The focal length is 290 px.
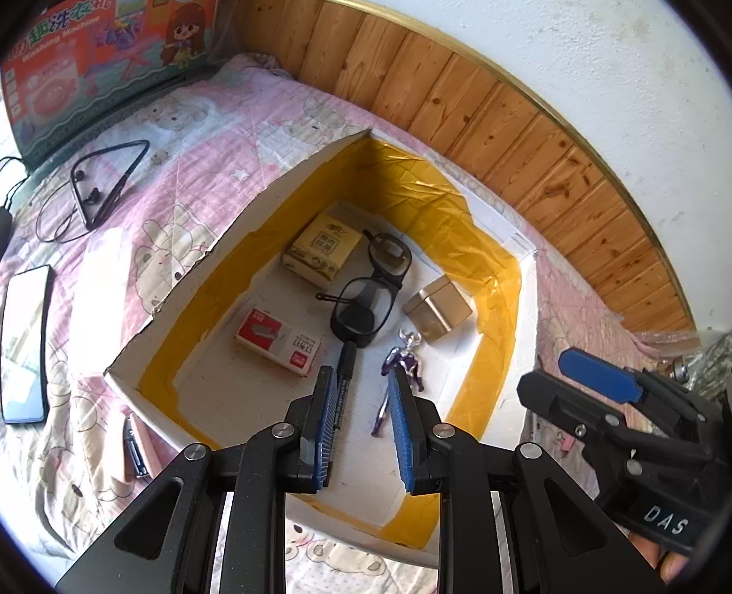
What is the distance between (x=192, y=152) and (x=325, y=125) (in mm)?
230

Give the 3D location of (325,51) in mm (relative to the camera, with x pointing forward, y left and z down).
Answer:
(424, 77, -493)

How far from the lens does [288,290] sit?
0.910 ft

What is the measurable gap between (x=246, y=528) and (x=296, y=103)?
0.563 metres

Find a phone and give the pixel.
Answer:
[25,346]

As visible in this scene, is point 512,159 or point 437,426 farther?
point 512,159

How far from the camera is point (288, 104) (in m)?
0.422

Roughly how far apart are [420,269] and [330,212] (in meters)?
0.130

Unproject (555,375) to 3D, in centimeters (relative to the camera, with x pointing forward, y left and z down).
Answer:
(37.2, -29.7, 12.1)

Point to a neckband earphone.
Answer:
(105, 182)

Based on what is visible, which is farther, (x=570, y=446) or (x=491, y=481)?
(x=570, y=446)

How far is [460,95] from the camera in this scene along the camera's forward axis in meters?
0.415

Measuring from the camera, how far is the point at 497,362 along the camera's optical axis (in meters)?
0.236

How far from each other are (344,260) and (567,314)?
17.71 inches

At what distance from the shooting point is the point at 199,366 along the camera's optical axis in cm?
21.2

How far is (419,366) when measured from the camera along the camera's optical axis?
291mm

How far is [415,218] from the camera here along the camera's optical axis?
0.321 meters

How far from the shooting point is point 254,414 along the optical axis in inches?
8.42

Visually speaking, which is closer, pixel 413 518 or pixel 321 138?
pixel 413 518
